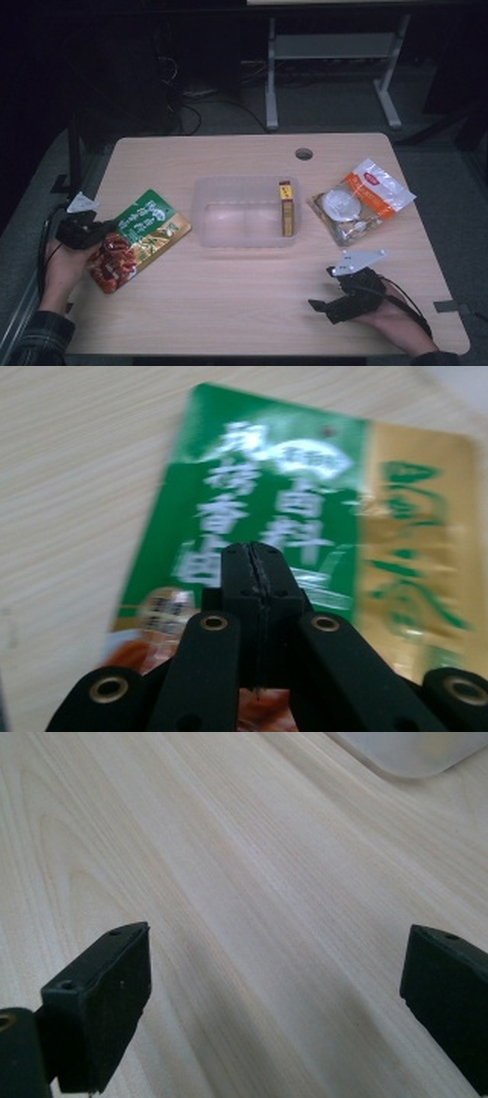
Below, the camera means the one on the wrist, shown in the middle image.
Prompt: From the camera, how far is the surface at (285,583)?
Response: About 84 millimetres

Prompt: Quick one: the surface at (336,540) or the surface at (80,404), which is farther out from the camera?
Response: The surface at (80,404)

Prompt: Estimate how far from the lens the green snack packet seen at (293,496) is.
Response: About 184 millimetres

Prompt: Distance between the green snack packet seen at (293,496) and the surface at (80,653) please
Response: About 132 millimetres

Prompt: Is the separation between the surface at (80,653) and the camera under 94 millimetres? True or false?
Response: False

